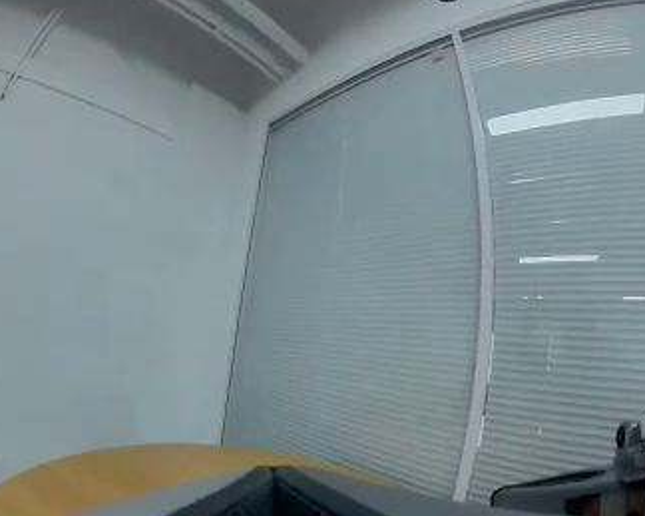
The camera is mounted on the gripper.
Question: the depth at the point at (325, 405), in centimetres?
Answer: I'd estimate 100.4 centimetres.

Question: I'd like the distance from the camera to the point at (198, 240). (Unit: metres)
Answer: About 1.701 metres from the camera.

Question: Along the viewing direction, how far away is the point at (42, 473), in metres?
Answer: 0.354 metres, roughly.

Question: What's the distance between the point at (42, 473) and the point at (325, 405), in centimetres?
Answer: Around 89.1 centimetres, point to point.

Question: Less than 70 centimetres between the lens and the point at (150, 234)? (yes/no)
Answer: No

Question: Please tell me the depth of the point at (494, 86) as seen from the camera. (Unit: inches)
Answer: Depth: 40.1 inches.

